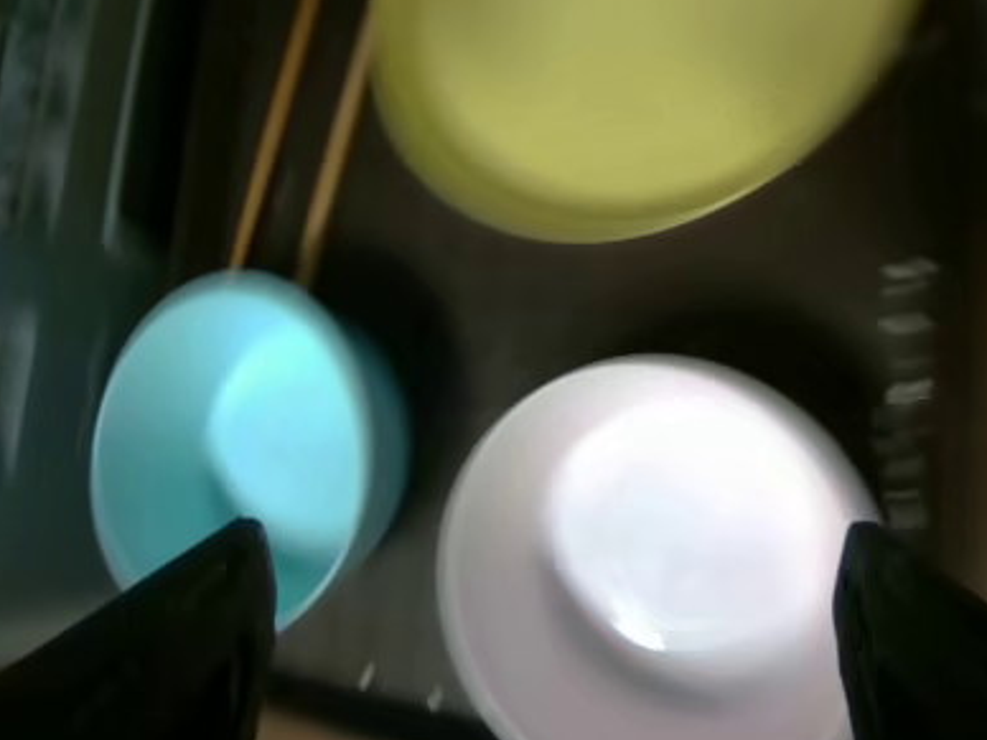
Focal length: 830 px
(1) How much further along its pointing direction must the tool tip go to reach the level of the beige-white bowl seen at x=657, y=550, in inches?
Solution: 5
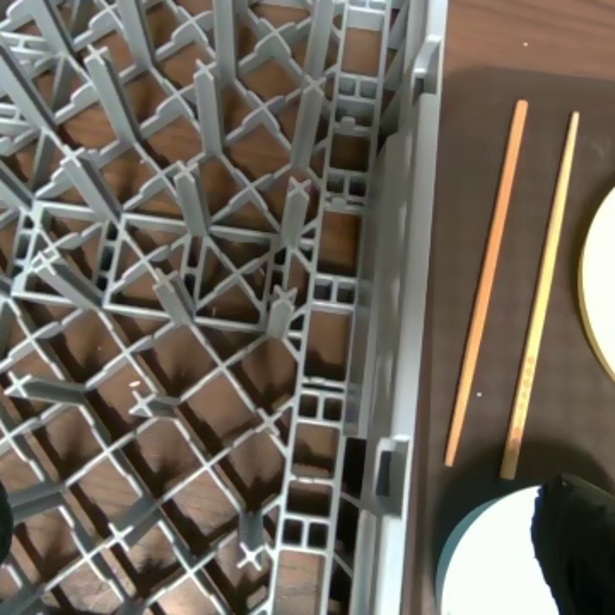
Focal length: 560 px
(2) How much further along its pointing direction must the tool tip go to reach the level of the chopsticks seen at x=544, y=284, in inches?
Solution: 9
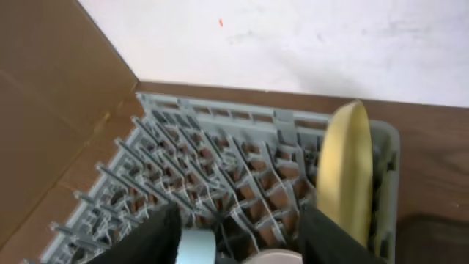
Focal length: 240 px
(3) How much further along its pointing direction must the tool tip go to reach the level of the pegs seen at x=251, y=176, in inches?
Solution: 10
